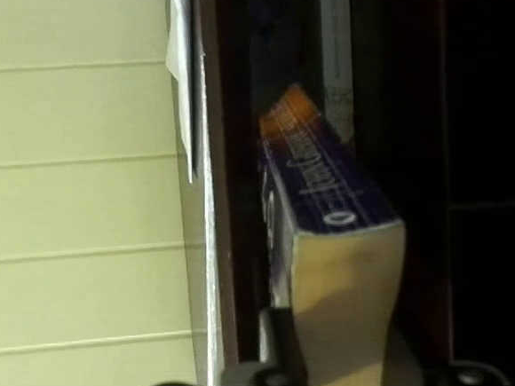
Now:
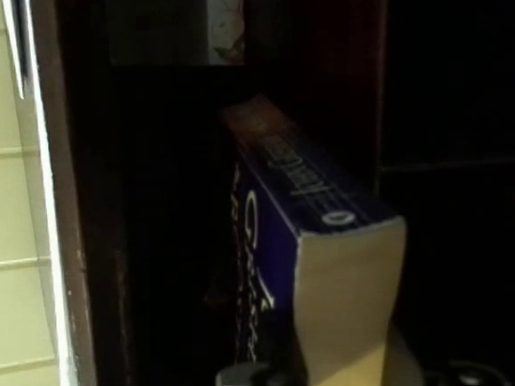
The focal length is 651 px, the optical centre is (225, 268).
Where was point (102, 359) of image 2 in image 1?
[242, 335]
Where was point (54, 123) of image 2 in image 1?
[217, 169]
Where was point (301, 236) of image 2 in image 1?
moved
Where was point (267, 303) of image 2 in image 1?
moved
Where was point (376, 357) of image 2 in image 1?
moved
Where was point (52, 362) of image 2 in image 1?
out of view
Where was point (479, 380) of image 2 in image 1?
on the gripper
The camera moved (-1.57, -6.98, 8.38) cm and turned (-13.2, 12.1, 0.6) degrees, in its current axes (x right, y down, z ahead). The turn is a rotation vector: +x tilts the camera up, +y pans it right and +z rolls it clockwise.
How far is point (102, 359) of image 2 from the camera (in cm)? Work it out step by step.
Same point in image 1: (242, 335)
Lens distortion: small
Without the rotation = (242, 335) rotated by (13.2, -12.1, -0.6) degrees = (102, 184)
Parallax in y = 184 - 359 = -175 px
Pixels from centre = 184 - 268 = -84 px
Depth = (focal length * move down - pixels from centre * move ahead) / parallax = (651 * (-6.98) - (-84) * 8.38) / (-175) = (-4543.98 - (-703.92)) / (-175) = -3840.06 / (-175) = 21.9 cm
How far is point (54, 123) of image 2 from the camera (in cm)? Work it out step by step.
Same point in image 1: (217, 169)
Lens distortion: small
Without the rotation = (217, 169) rotated by (13.2, -12.1, -0.6) degrees = (69, 2)
Parallax in y = 2 - 123 = -121 px
Pixels from centre = 2 - 268 = -266 px
Depth = (focal length * move down - pixels from centre * move ahead) / parallax = (651 * (-6.98) - (-266) * 8.38) / (-121) = (-4543.98 - (-2229.08)) / (-121) = -2314.9 / (-121) = 19.1 cm
